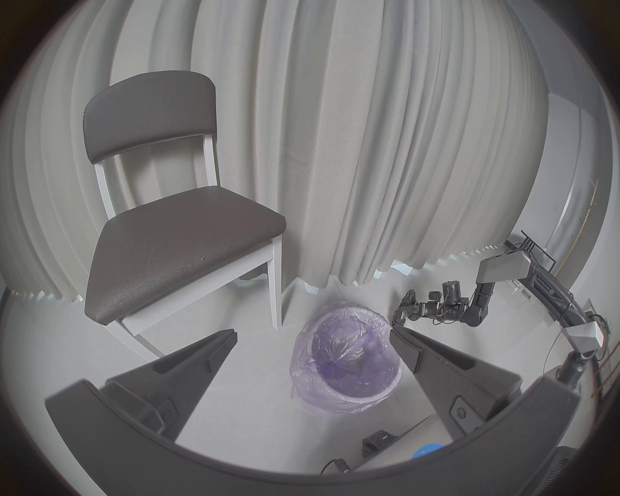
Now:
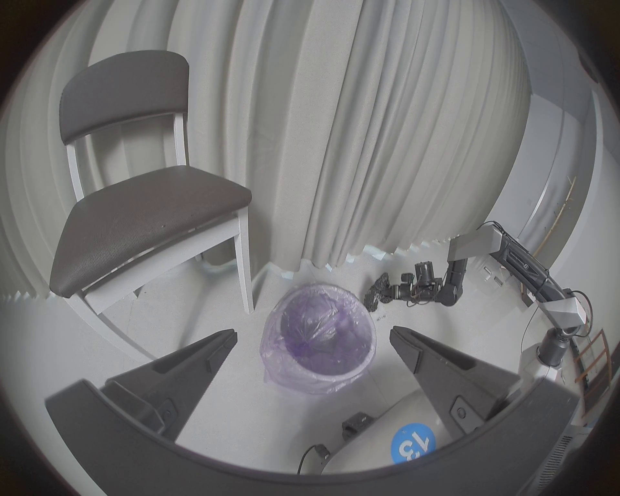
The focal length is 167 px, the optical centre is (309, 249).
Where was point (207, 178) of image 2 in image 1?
[240, 202]
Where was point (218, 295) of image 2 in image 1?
[247, 310]
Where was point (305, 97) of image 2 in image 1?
[333, 117]
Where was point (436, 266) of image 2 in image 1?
[463, 286]
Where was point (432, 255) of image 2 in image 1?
[459, 272]
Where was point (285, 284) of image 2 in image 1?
[312, 300]
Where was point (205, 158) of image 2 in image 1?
[235, 177]
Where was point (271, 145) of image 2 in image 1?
[301, 167]
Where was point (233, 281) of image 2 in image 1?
[262, 296]
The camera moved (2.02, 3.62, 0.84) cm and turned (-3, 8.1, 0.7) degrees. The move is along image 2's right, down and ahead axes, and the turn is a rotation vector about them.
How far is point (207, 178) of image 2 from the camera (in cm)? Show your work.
Same point in image 1: (240, 202)
Lens distortion: too large to triangulate
Depth ≈ 33.1 cm
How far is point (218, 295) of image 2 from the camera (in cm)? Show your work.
Same point in image 1: (247, 310)
Lens distortion: too large to triangulate
Depth ≈ 59.2 cm
